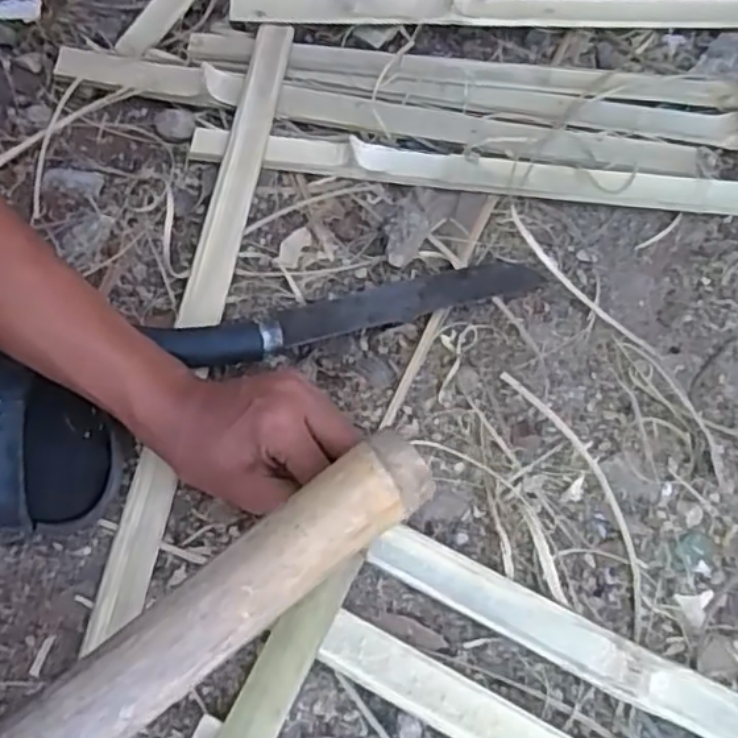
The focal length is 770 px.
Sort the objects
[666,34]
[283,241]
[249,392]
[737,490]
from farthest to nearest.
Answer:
[666,34], [283,241], [737,490], [249,392]

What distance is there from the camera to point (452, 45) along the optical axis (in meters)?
0.611

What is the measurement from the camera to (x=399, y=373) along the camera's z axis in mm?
508

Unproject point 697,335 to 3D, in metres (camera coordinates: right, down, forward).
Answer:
(0.224, -0.024, 0.519)

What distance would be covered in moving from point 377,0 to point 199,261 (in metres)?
0.261

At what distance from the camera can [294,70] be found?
58.3 cm

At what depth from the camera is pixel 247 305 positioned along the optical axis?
1.727 feet

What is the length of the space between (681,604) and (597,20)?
43.6cm

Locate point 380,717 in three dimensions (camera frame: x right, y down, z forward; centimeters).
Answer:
(0.6, 18.3, 43.6)

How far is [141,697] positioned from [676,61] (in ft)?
1.882

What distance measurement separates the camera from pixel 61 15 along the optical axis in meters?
0.586

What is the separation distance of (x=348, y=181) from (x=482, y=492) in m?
0.239

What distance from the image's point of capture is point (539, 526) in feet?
1.537

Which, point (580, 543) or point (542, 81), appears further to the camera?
point (542, 81)

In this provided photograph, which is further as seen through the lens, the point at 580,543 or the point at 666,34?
the point at 666,34

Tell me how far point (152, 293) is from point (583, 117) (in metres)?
0.344

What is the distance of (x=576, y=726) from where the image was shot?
0.429 m

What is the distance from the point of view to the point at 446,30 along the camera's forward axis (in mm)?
605

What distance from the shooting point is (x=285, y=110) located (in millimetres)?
572

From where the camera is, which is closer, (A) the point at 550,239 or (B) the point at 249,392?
(B) the point at 249,392

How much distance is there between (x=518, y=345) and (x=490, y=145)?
0.511 ft

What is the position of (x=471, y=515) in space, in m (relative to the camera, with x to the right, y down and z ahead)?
(0.062, 0.087, 0.477)

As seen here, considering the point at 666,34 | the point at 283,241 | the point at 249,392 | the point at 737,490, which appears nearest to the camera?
the point at 249,392
